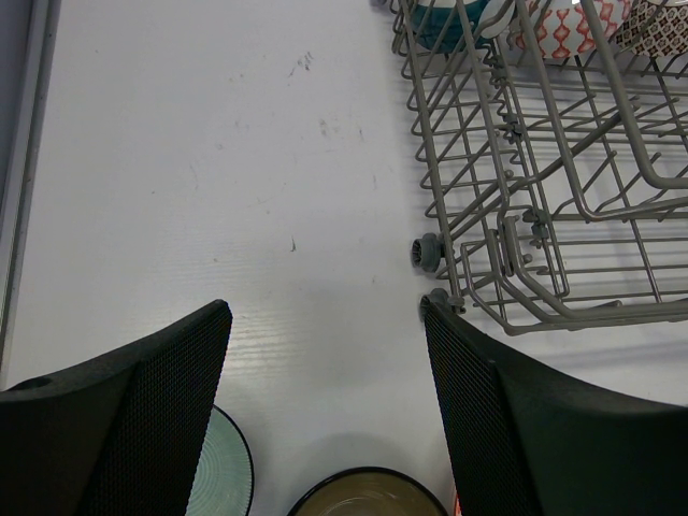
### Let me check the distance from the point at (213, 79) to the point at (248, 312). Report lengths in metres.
Just about 0.247 m.

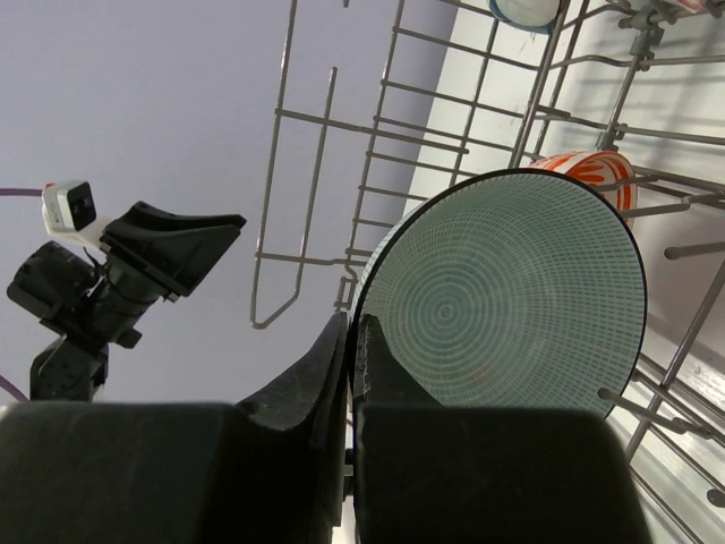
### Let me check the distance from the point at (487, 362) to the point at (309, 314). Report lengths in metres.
Just about 0.688 m.

